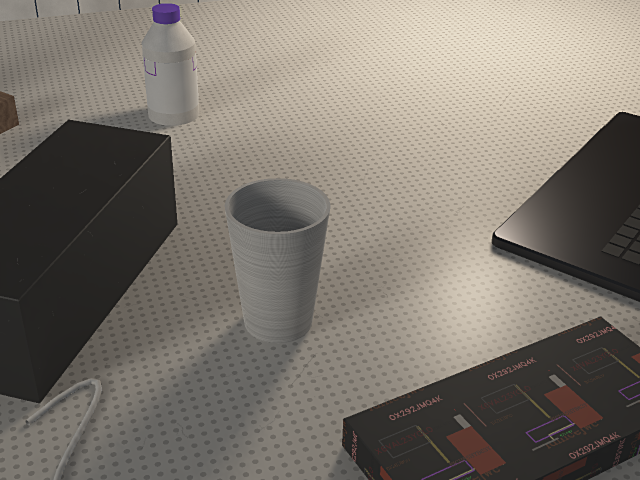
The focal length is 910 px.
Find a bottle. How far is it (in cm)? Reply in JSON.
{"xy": [170, 69], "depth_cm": 100.5}
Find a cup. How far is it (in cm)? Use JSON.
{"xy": [277, 257], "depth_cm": 67.2}
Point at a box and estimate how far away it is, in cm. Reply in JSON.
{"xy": [75, 243], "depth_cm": 67.8}
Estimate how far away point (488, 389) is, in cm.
65.1
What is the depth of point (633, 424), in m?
0.625
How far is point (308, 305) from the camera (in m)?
0.720
